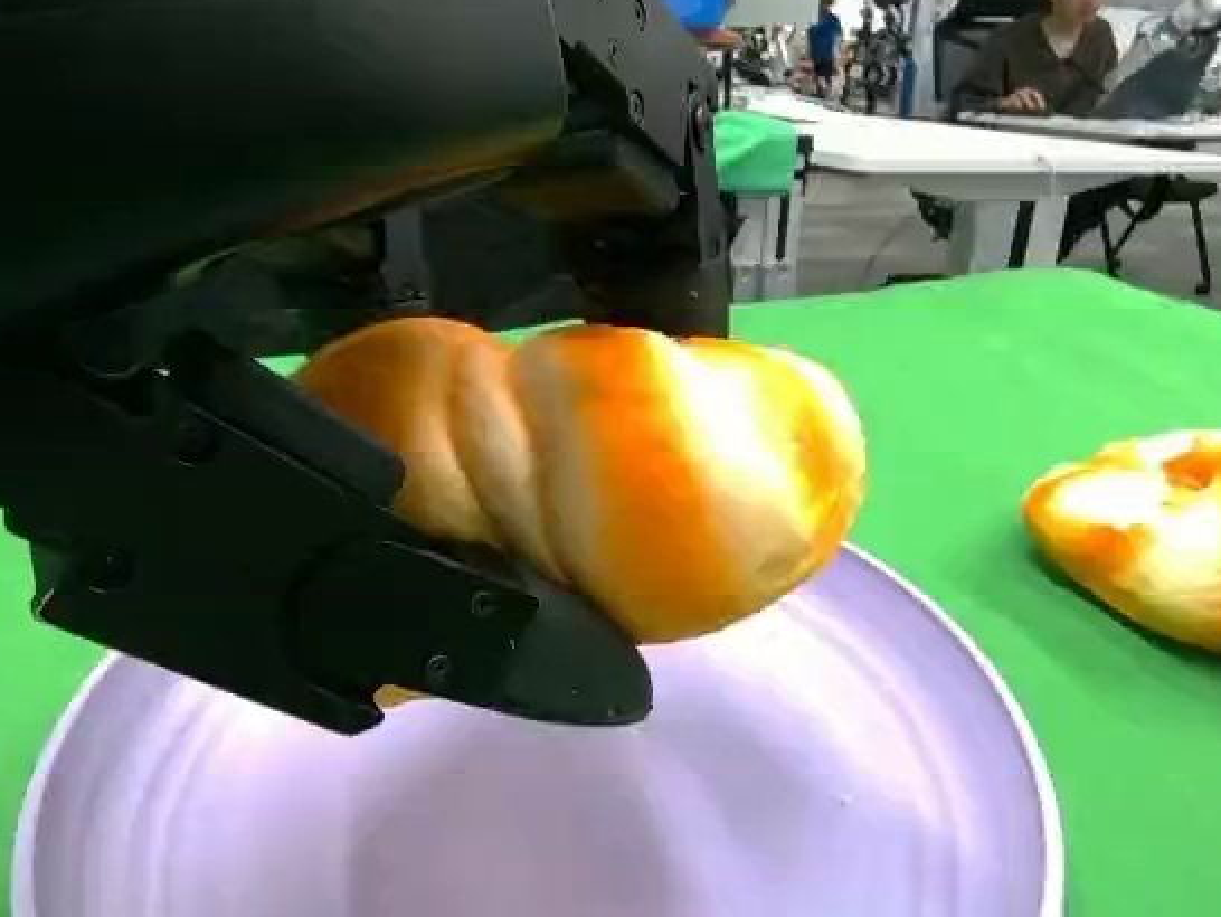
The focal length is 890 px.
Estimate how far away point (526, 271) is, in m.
0.857
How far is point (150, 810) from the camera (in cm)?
17.5
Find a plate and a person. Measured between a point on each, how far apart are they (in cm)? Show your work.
Plate: at (817, 783), depth: about 19.2 cm
Person: at (1067, 36), depth: about 257.7 cm
Offset in the image plane: about 177.3 cm
Depth offset = 257.7 - 19.2 = 238.5 cm
Distance = sqrt(offset in the image plane^2 + depth offset^2) = sqrt(177.3^2 + 238.5^2) = 297.2 cm
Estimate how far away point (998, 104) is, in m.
2.507
